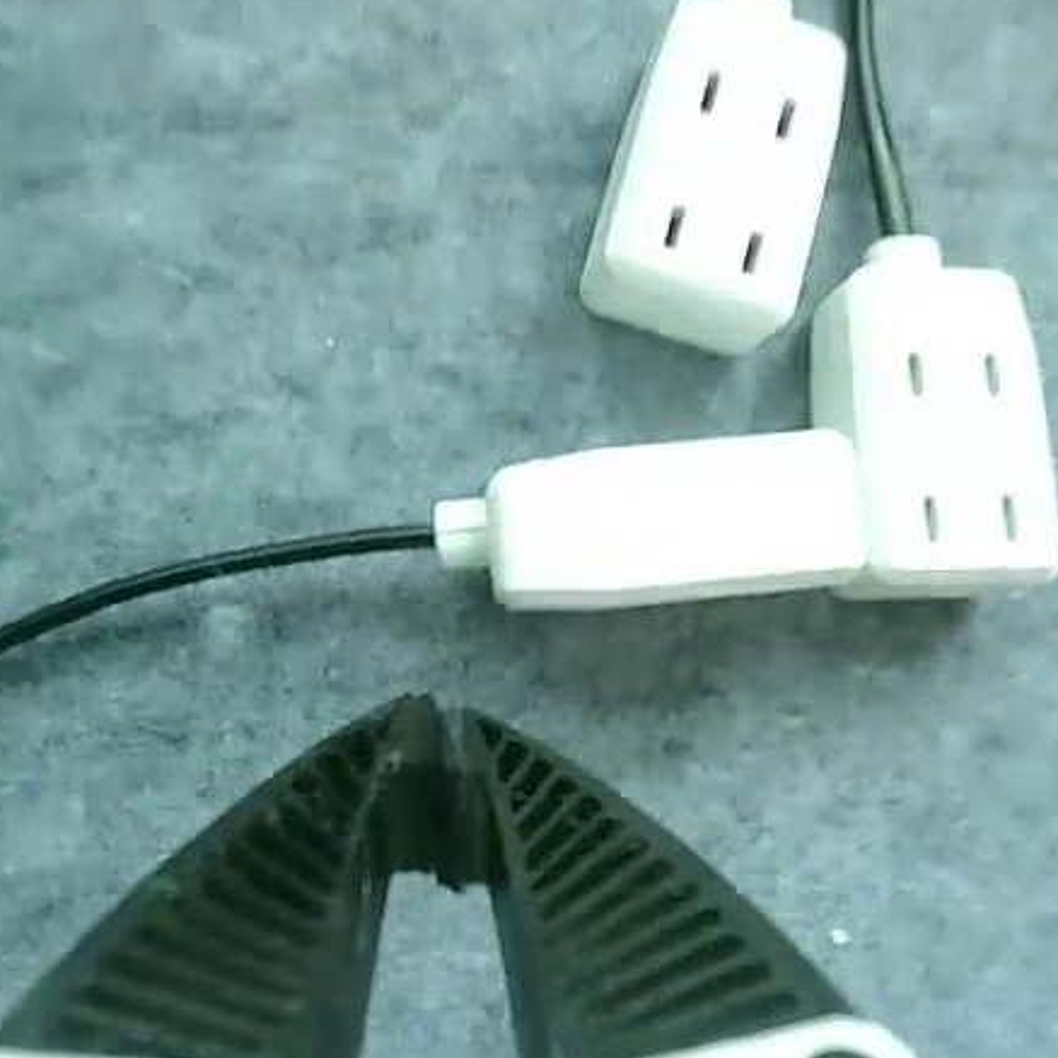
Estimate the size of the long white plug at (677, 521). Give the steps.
Real size ≈ 5.6 cm
Opposite edges: (439, 544), (855, 505)
Size in pixels = √((855 − 439)² + (544 − 505)²) = 418 px
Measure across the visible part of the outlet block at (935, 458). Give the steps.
Real size ≈ 5.7 cm
Opposite edges: (898, 235), (958, 595)
Size in pixels = √((958 − 898)² + (595 − 235)²) = 365 px
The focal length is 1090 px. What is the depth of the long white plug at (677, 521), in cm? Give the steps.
Distance = focal length × real size / size in pixels = 1090 × 5.6 / 418 = 14.6 cm
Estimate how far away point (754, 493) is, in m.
0.144
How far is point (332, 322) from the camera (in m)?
0.167
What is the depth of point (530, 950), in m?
0.087
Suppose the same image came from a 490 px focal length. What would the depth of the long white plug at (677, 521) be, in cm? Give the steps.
Distance = focal length × real size / size in pixels = 490 × 5.6 / 418 = 6.6 cm
